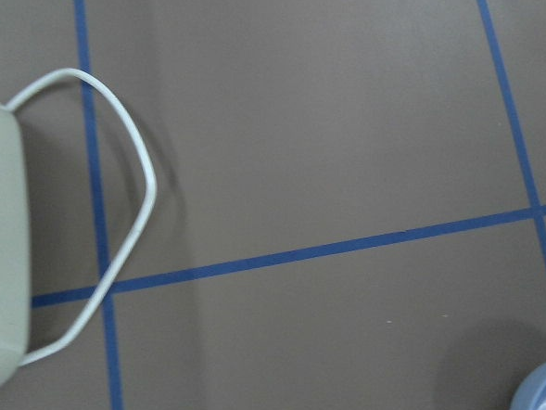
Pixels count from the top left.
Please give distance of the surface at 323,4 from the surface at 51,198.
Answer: around 31.6 cm
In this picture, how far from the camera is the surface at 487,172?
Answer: around 41.2 cm
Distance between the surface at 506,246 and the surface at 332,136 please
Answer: around 19.1 cm
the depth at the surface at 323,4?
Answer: around 42.4 cm
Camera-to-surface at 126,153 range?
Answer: around 38.8 cm
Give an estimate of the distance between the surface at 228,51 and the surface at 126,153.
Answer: around 13.7 cm
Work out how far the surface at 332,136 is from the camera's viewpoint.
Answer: around 40.5 cm
